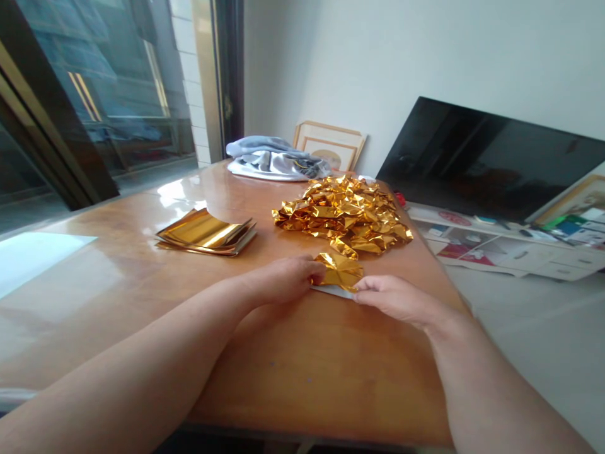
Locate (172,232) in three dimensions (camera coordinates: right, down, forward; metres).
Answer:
(-0.237, 0.014, 0.394)

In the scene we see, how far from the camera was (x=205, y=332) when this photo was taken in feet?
0.63

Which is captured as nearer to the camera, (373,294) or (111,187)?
(373,294)

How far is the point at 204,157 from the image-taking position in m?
1.44

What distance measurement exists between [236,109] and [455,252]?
2.10 m

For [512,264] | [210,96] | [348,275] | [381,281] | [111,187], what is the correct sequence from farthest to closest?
1. [512,264]
2. [210,96]
3. [111,187]
4. [348,275]
5. [381,281]

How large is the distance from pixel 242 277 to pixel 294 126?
5.129ft

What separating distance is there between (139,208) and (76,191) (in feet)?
1.08

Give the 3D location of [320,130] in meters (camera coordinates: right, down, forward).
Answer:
(0.126, -0.866, 1.398)

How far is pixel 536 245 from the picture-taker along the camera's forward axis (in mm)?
1426

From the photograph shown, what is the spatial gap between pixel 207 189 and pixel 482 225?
213.4cm

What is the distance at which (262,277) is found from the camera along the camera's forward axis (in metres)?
0.25

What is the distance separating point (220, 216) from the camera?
180.5cm

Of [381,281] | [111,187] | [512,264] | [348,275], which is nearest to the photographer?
[381,281]

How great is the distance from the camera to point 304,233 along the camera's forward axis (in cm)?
50.2

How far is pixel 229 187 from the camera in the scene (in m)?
1.49

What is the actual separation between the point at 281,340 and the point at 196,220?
1.077 feet

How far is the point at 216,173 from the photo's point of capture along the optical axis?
1.47 meters

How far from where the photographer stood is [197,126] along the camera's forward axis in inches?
51.06

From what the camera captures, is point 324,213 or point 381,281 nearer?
point 381,281

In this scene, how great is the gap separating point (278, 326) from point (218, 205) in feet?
5.38

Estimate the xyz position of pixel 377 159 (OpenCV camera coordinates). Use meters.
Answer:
(0.505, -0.599, 1.330)

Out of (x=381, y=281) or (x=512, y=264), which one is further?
(x=512, y=264)
